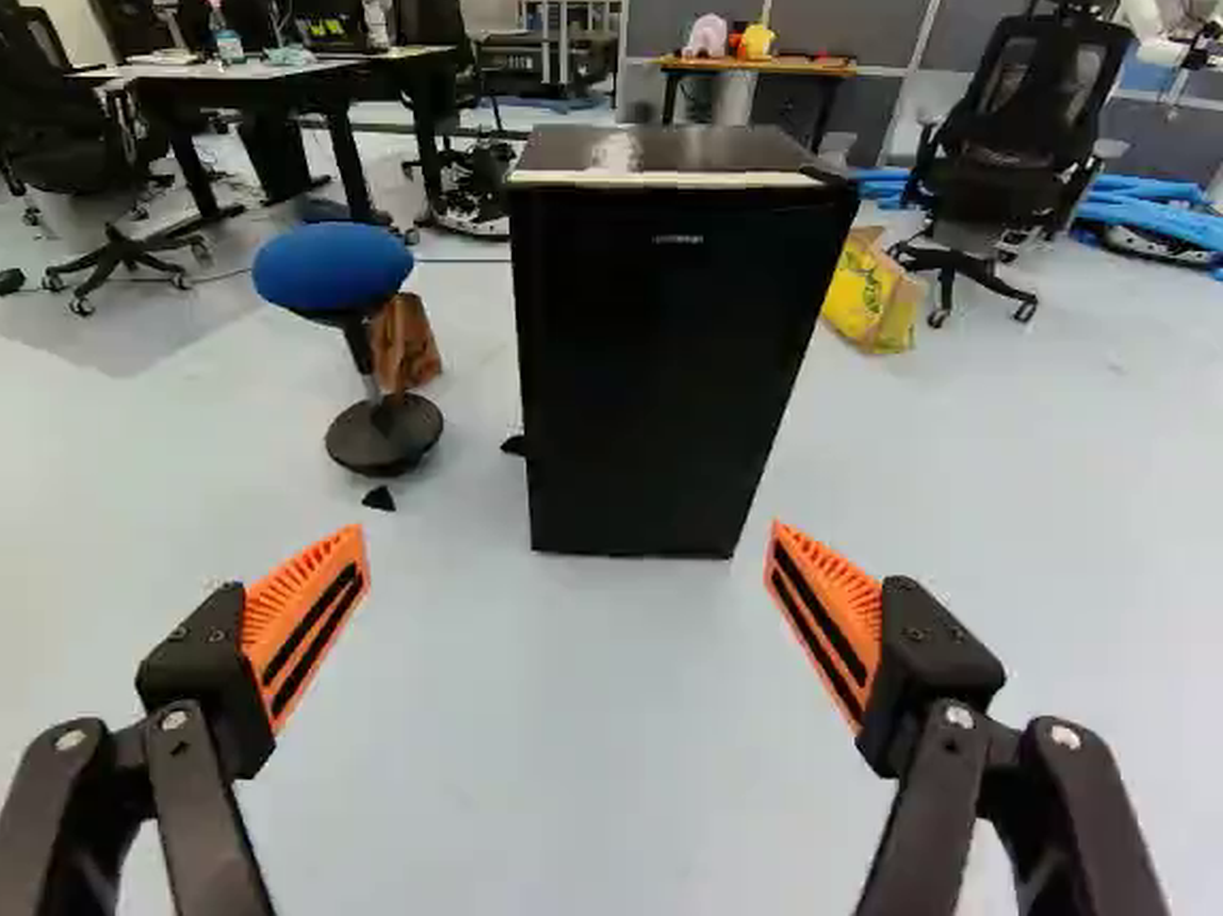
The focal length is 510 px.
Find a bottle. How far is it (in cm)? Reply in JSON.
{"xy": [224, 41], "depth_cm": 170.0}
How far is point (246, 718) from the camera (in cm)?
11.6
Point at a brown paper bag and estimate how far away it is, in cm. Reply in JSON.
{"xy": [405, 344], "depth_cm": 151.2}
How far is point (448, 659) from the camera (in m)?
0.961
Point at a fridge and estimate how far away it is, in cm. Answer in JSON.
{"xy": [667, 365], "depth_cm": 80.4}
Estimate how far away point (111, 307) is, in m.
2.064
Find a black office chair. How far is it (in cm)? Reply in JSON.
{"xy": [62, 141], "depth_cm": 179.7}
